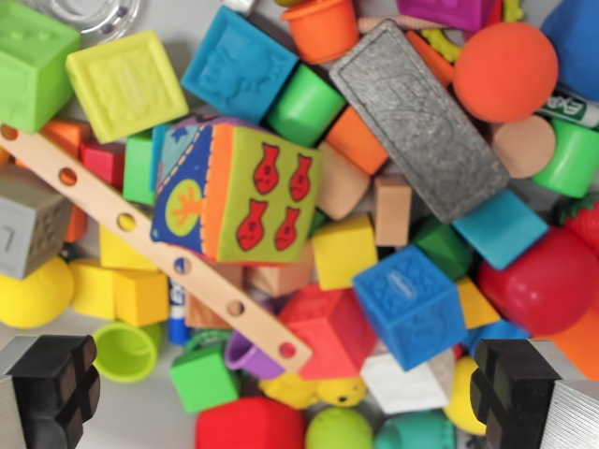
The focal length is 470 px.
* **the surface at [193, 277] minus the surface at [466, 102] depth:** 5.1 centimetres
* **viewer distance to the surface at [27, 181]:** 33.0 centimetres
* **measured depth of the surface at [486, 325]:** 38.1 centimetres
* **depth reading for the surface at [357, 267]:** 35.1 centimetres
* **the surface at [278, 96] distance from viewpoint:** 32.5 centimetres
